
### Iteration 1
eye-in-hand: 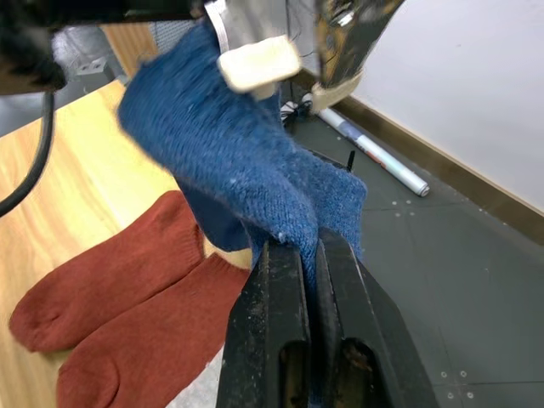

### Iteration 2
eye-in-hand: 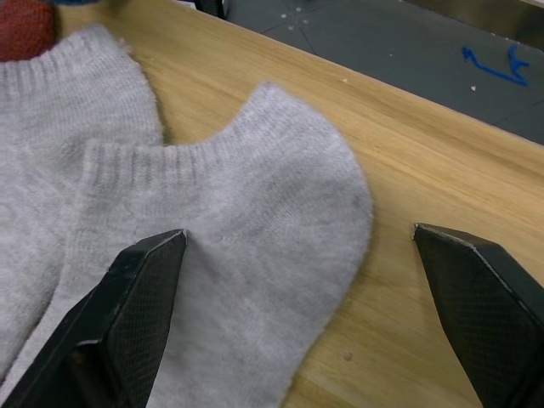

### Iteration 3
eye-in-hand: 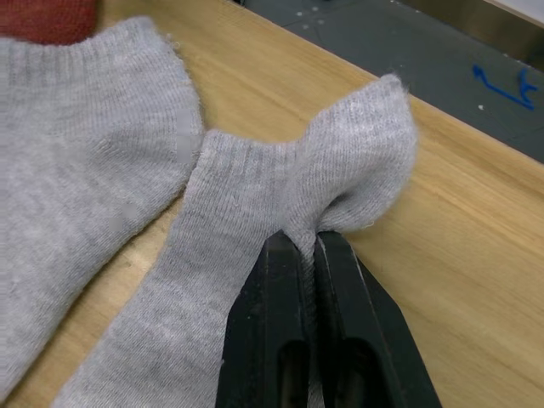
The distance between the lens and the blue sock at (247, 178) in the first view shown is 9.5 cm.
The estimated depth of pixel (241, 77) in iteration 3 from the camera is 13.1 cm.
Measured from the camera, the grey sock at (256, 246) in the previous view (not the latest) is 10.1 cm away.
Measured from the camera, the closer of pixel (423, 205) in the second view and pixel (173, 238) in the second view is pixel (173, 238) in the second view.
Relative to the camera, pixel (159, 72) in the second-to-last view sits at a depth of 13.0 cm.
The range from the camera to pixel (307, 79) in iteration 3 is 13.1 cm.
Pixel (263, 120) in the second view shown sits 11.4 cm from the camera.
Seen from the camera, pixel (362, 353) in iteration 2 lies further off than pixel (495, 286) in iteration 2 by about 3.0 cm.
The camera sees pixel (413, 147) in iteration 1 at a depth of 112.4 cm.
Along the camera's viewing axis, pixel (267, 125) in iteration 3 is 12.5 cm out.
